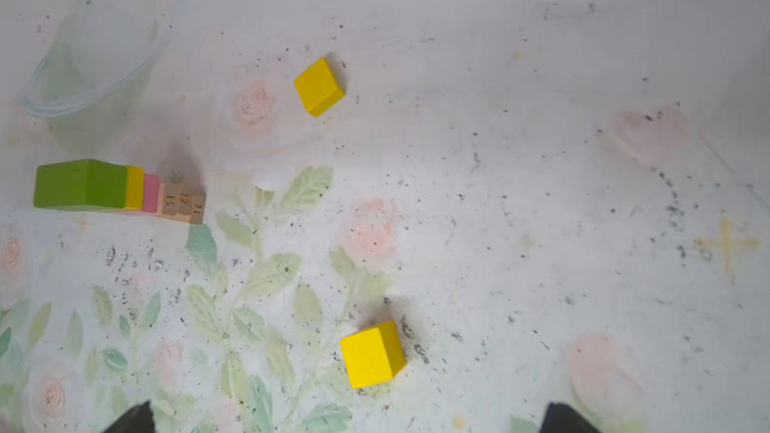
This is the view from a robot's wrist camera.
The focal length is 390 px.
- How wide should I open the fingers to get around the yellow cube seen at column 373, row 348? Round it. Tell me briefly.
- Approximately 0.04 m.
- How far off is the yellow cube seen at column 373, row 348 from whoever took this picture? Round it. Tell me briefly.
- Close to 0.25 m.
